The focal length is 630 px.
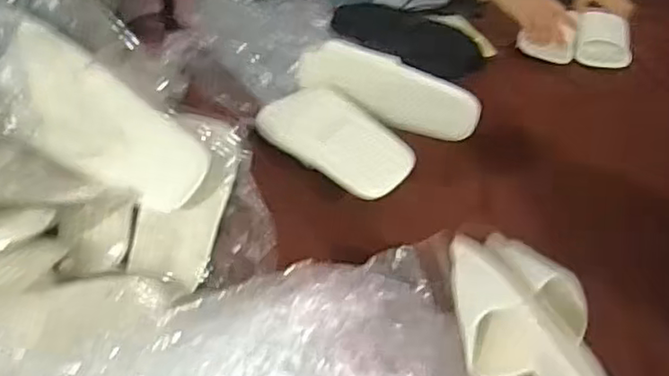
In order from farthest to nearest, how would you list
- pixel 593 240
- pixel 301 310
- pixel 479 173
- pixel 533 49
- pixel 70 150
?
pixel 533 49
pixel 479 173
pixel 593 240
pixel 70 150
pixel 301 310

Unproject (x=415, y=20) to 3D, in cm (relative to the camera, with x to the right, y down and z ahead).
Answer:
(14.5, -30.0, 108.8)

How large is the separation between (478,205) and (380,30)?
1.450ft

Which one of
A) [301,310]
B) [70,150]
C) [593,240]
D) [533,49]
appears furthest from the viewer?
[533,49]

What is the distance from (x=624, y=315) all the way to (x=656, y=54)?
2.119ft

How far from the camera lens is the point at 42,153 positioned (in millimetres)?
638

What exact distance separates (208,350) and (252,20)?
73.0 centimetres

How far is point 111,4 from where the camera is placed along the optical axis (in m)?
2.481

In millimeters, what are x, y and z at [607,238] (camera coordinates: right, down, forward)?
(328, 59, 738)

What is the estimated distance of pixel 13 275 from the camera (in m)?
0.652

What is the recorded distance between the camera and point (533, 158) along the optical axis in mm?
855

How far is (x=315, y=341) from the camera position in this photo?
1.771ft

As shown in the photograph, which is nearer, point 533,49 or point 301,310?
point 301,310

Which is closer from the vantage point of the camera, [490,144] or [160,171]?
[160,171]

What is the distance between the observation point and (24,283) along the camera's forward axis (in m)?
0.651

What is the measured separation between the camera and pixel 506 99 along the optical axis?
39.55 inches

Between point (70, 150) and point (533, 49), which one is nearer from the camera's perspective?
point (70, 150)

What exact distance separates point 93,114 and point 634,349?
614mm

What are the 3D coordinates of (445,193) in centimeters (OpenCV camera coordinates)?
(14.5, 0.5, 80.3)

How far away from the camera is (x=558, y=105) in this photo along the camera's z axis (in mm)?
1006

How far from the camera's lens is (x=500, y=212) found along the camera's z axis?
77.7 centimetres

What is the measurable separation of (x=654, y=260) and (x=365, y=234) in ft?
1.094

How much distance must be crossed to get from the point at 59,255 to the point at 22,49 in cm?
23.1
